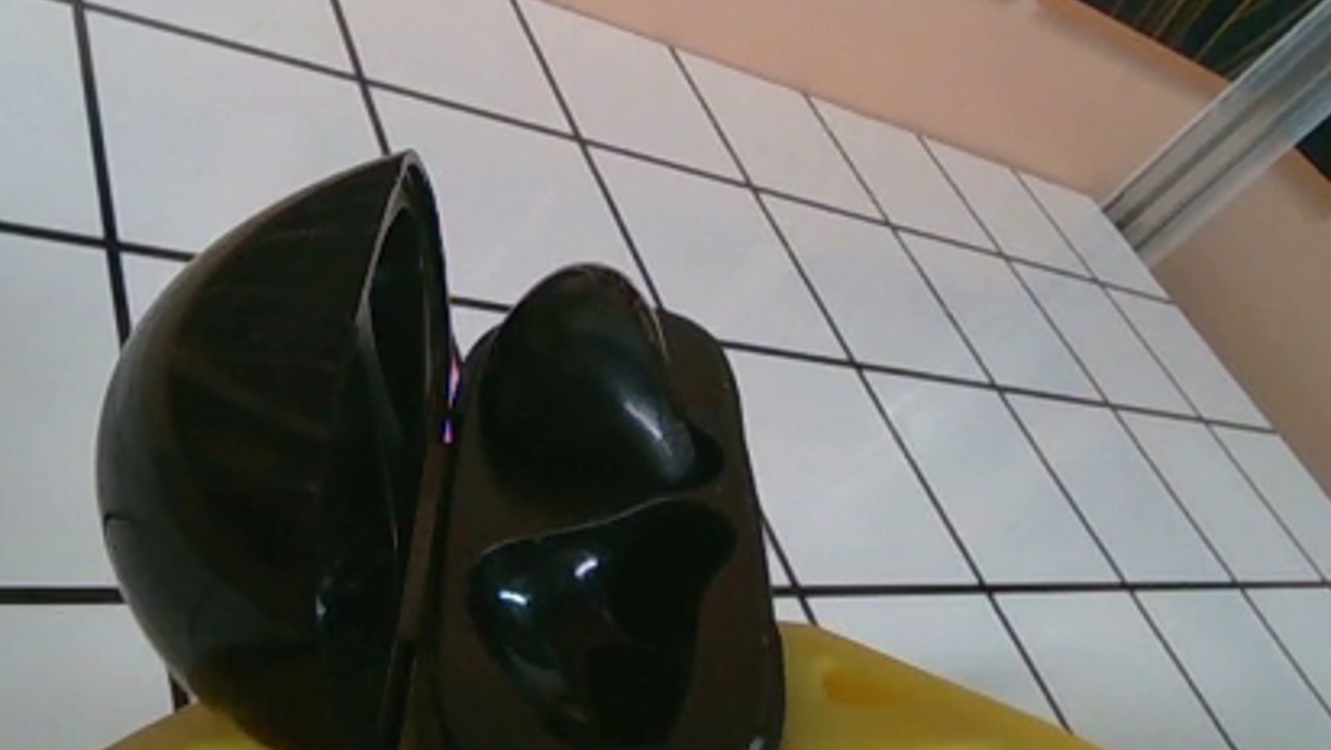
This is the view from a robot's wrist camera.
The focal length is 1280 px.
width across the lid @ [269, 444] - 0.021 meters
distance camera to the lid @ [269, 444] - 0.065 meters
